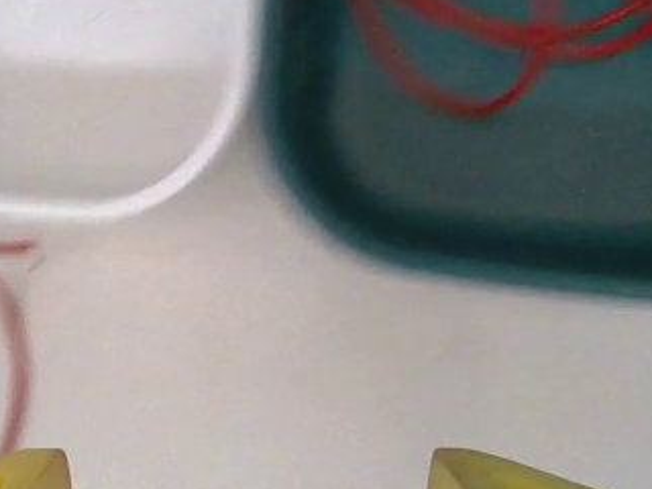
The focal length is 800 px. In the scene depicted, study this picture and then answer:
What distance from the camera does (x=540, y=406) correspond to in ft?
0.912

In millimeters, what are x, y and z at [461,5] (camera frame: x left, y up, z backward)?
(-45, 81, -273)

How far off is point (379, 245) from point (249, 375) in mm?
95

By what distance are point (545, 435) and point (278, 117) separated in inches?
5.61

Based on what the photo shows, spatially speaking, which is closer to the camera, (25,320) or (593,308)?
(593,308)

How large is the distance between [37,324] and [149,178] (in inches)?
2.81

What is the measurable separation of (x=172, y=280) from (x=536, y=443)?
0.137 meters

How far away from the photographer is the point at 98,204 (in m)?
0.227

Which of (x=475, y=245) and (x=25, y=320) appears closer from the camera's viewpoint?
(x=475, y=245)

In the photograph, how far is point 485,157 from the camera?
0.275 meters

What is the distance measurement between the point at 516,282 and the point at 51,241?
172mm

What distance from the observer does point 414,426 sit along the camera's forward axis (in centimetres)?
28.3

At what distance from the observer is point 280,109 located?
22.4 cm

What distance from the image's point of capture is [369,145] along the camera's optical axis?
278 mm

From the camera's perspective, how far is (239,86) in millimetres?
218

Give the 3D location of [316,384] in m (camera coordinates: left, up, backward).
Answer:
(0.004, -0.049, -0.286)

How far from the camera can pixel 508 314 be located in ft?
0.913

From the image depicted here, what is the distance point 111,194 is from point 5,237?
0.047 meters

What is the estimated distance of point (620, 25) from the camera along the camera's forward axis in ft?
0.880

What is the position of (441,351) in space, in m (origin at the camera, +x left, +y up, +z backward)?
(-0.038, -0.036, -0.281)
